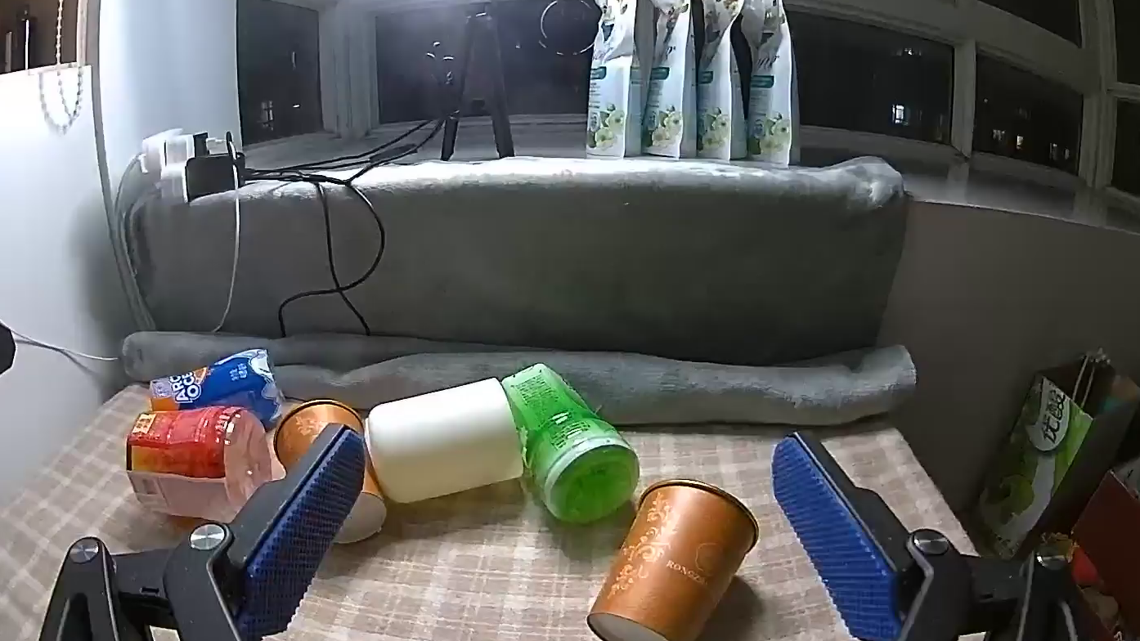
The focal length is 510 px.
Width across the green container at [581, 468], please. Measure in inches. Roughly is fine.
It's about 2 in across.
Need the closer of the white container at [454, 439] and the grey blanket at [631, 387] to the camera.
the white container
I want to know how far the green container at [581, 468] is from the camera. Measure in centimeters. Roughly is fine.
About 29 cm from the camera.
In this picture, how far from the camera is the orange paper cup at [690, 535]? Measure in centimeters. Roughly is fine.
Approximately 22 cm.
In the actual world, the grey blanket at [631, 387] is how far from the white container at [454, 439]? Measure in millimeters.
Roughly 151 mm.
